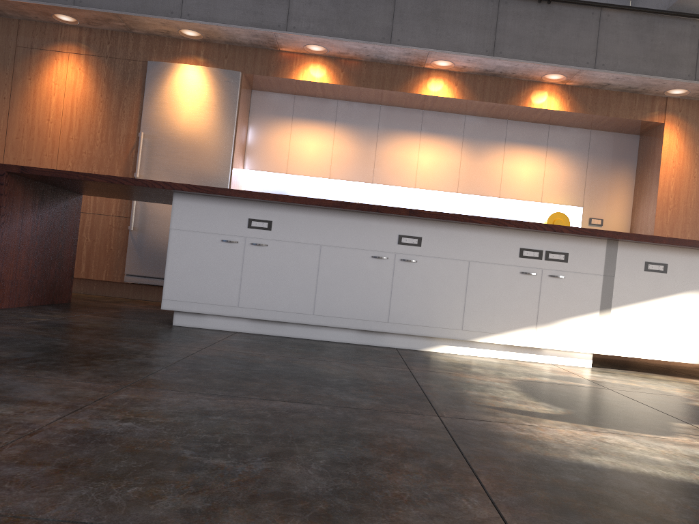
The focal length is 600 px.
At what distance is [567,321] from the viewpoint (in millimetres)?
4224

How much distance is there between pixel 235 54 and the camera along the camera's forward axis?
6.24 meters

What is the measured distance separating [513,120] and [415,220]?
331 cm

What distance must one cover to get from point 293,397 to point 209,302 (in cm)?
210

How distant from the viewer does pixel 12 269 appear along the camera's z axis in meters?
4.16

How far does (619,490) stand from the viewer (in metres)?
1.52

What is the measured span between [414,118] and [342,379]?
4739mm

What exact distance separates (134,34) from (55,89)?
98 centimetres

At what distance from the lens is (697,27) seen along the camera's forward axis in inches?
233

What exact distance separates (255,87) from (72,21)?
1.88 meters

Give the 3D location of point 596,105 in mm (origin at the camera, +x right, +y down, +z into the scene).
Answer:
(2341, -1795, 6387)

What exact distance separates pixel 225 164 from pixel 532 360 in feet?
12.1

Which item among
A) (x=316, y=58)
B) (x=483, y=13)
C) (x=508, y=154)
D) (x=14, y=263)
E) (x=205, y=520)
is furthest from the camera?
(x=508, y=154)

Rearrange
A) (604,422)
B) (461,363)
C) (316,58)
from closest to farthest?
(604,422)
(461,363)
(316,58)

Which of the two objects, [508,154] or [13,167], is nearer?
[13,167]

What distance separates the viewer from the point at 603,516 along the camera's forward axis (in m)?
1.32

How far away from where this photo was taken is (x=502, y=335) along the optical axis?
4.21m

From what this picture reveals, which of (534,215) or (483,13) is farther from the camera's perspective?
(534,215)

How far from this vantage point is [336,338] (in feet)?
13.8

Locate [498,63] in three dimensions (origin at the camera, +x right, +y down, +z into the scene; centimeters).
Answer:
(122, -209, 598)

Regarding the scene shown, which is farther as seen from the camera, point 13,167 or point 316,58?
point 316,58

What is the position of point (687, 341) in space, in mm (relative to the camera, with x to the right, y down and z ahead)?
(2196, 467, 4256)

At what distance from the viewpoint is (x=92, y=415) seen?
169cm
